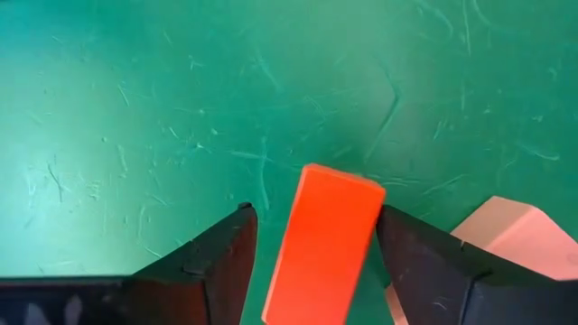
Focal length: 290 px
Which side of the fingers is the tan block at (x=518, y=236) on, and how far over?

Looks like 2.5 inches to the right.

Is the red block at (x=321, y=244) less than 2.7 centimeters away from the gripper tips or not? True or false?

True.

